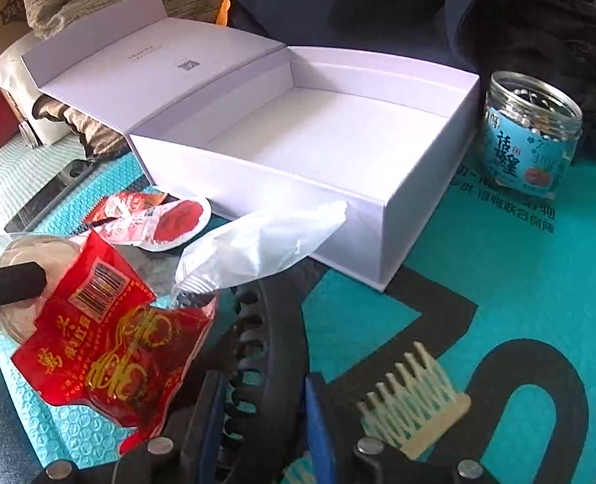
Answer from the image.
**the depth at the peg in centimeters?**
Not in the image

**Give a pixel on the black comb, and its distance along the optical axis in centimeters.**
(265, 352), 12.2 centimeters

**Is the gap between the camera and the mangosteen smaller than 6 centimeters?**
Mangosteen not found

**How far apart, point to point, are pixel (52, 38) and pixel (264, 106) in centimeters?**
29.9

